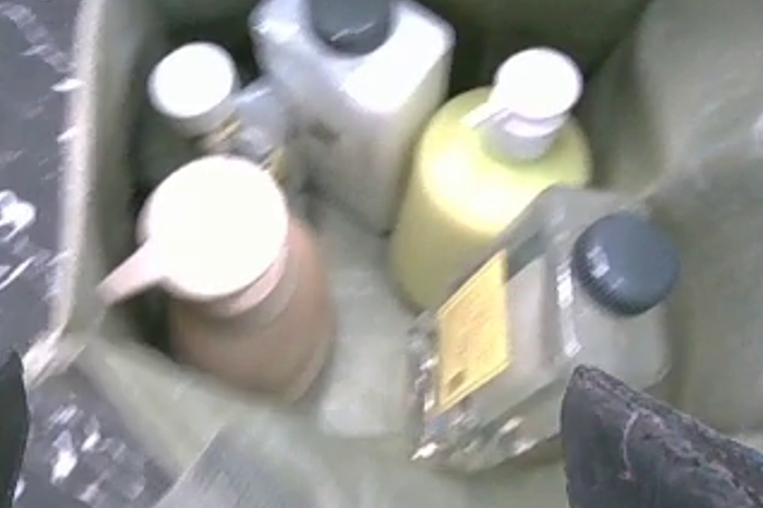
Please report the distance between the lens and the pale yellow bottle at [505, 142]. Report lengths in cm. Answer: ~38.0 cm.
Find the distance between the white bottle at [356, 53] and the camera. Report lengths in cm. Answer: ~37.3 cm.
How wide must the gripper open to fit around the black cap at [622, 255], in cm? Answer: ~3.7 cm.
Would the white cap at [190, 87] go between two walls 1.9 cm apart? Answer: No.
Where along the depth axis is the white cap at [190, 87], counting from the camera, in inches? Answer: ~14.7 in.
